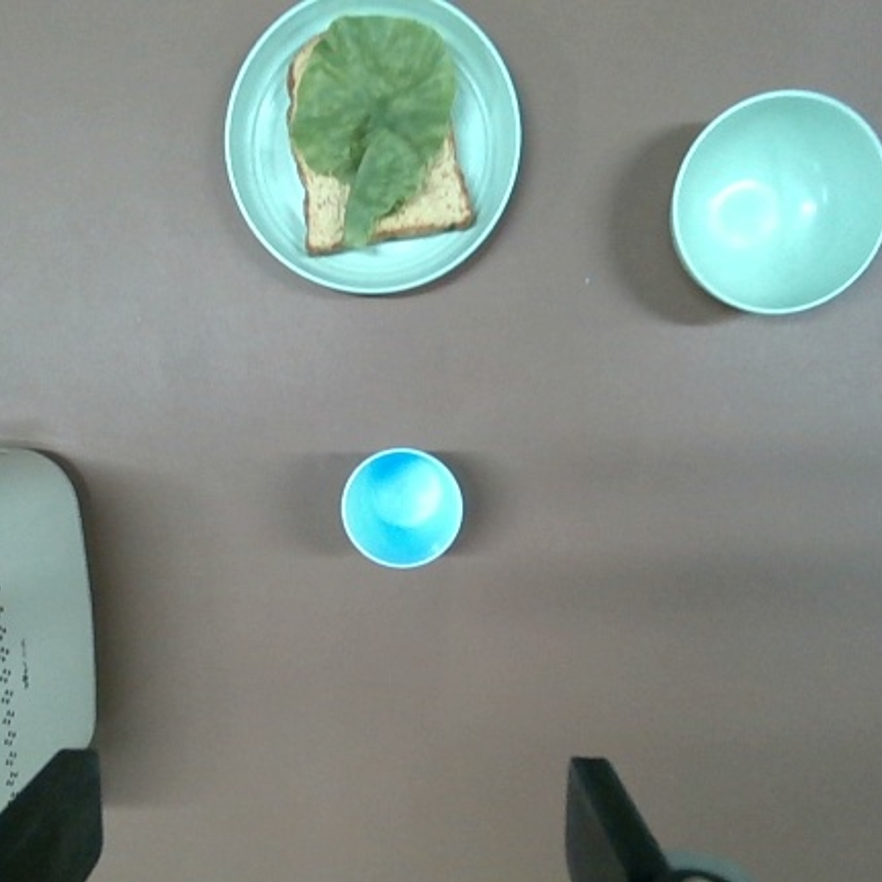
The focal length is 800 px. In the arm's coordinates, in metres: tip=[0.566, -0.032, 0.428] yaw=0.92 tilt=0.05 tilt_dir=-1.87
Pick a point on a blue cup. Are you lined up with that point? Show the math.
Blue cup: pixel (404, 506)
Going straight down, the gripper lands at: (400, 523)
Error right in the picture ≈ 0.002 m
Error up in the picture ≈ 0.012 m
Picture right, in the arm's axes = (cos(yaw), sin(yaw)) = (cos(0.92), sin(0.92)) = (0.606, 0.796)
Picture up, in the arm's axes = (-sin(yaw), cos(yaw)) = (-0.796, 0.606)
Move = error right * picture right + error up * picture up = 0.002 * (0.606, 0.796) + 0.012 * (-0.796, 0.606) = (-0.008, 0.009) m
Target = tip + move = (0.566, -0.032) + (-0.008, 0.009) = (0.558, -0.023) m
Length of the move = sqrt((-0.008)^2 + 0.009^2) = 0.012 m
Lined up (within 0.02 m)? 0.012 < 0.02, so yes
